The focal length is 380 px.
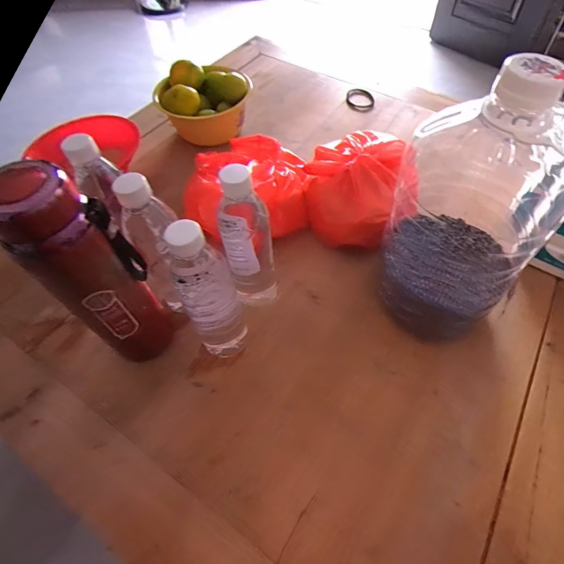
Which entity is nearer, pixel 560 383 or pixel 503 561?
pixel 503 561

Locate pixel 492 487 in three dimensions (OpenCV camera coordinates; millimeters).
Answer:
(232, 224, 413)

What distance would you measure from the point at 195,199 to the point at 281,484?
0.424 m

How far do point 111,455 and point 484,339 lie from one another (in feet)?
1.608

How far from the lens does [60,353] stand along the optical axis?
0.548 m

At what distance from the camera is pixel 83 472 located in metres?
0.456

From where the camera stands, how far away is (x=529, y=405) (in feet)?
1.483

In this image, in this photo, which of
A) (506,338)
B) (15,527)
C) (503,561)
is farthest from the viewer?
(506,338)

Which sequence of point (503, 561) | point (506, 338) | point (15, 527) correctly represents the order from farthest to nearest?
point (506, 338) → point (15, 527) → point (503, 561)

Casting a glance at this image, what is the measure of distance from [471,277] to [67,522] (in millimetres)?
519

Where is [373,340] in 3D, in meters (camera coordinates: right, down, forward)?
(0.128, 0.081, 0.523)

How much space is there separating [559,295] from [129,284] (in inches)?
23.18

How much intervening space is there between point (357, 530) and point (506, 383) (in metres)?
0.252

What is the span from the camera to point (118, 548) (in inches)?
16.22

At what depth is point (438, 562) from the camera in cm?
38.7

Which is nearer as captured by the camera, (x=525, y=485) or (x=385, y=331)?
(x=525, y=485)

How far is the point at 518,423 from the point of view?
0.443 m

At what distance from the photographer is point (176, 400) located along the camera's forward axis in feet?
1.625

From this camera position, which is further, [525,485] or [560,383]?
[560,383]

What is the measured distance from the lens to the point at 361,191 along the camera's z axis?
541mm

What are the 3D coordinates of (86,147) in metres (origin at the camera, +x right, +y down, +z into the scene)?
(-0.221, -0.154, 0.435)

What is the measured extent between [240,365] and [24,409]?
0.889 feet

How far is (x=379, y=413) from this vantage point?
0.471 meters
